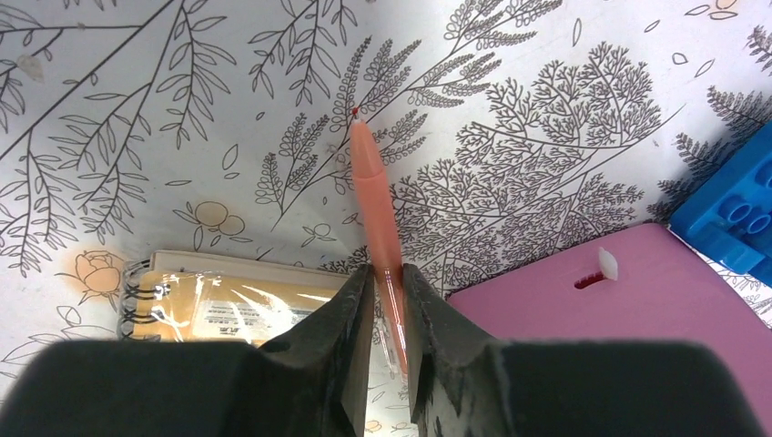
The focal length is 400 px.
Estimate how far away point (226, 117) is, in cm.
11.1
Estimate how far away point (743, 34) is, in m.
0.129
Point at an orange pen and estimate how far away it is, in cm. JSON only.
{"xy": [373, 182], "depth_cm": 12.4}
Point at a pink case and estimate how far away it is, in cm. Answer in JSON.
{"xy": [629, 310], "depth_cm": 14.6}
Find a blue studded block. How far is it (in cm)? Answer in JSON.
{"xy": [733, 205], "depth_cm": 14.6}
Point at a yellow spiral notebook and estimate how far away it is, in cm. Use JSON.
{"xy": [218, 301], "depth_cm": 13.9}
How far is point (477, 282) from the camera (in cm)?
17.5
